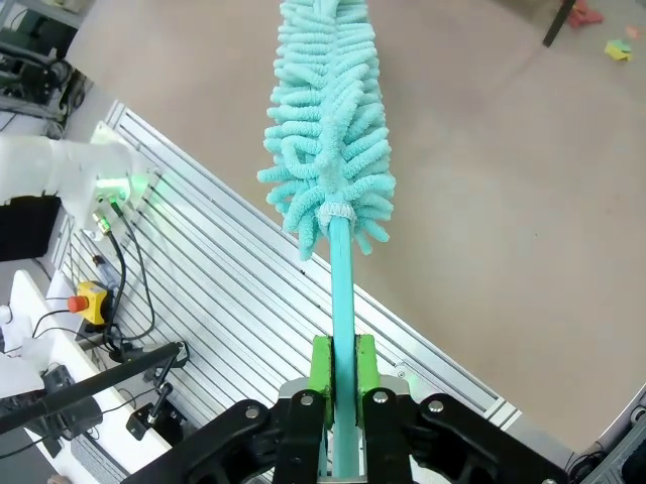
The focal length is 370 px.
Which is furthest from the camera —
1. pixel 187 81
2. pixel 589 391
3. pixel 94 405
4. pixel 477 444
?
pixel 94 405

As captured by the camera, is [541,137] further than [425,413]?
Yes

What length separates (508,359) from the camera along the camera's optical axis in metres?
0.370

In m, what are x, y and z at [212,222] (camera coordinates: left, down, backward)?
(0.183, -0.055, -0.659)

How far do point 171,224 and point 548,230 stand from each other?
64.1 cm

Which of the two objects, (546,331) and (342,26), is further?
(546,331)

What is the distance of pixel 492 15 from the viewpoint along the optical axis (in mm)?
338

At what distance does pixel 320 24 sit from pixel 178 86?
0.433 m

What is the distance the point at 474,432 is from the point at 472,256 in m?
0.326

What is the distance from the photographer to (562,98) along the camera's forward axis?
1.048ft

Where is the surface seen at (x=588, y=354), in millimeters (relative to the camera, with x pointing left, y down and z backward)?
(-320, 118, -330)

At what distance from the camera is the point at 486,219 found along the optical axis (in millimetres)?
371

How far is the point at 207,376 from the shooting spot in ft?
2.266

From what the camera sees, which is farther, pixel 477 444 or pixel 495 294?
pixel 495 294

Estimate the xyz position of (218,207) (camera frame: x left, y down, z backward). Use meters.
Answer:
(0.171, -0.082, -0.652)

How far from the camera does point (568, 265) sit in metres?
0.336

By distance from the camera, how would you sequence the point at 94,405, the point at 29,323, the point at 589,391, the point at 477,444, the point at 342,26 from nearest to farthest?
the point at 477,444 → the point at 342,26 → the point at 589,391 → the point at 94,405 → the point at 29,323

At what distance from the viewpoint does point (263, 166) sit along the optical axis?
0.469 m

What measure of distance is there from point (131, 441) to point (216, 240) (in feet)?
1.520

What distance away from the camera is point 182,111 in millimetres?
521

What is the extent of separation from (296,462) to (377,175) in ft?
0.393

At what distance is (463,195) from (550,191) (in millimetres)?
101

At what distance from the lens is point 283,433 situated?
3.61 inches
